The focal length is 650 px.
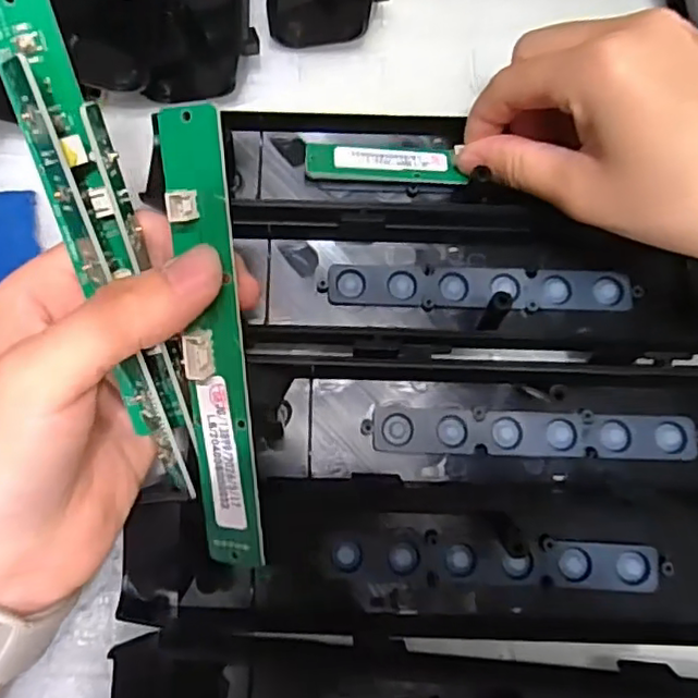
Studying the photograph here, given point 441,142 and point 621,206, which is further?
point 441,142

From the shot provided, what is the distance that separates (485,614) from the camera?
26.5cm

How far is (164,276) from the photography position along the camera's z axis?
16.9 centimetres

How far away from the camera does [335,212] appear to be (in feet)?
0.865

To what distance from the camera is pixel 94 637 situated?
25.0 cm

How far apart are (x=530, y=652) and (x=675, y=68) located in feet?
0.702

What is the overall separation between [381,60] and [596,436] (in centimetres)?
19.3

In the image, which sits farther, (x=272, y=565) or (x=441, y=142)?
(x=441, y=142)

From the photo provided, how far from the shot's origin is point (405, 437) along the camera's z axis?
274 millimetres

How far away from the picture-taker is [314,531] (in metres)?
0.265

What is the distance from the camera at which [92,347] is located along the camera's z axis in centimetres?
16.1

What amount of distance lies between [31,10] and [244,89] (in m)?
0.142

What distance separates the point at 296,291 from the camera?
0.921 feet

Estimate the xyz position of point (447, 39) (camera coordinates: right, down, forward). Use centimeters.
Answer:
(4.6, -15.1, 30.7)

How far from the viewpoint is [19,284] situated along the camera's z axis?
188 millimetres

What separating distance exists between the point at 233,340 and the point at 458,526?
0.133 m

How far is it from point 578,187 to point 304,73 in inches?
5.51

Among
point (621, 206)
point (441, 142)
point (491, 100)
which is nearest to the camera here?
point (621, 206)

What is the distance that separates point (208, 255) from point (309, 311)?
0.109 meters

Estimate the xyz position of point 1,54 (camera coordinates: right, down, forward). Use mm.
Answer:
(-94, -79, 159)

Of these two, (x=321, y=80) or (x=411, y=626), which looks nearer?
(x=411, y=626)

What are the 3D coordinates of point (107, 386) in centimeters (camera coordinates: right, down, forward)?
(-8.1, 1.1, 21.0)

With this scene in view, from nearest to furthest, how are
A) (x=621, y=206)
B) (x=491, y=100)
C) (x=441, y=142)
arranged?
(x=621, y=206), (x=491, y=100), (x=441, y=142)
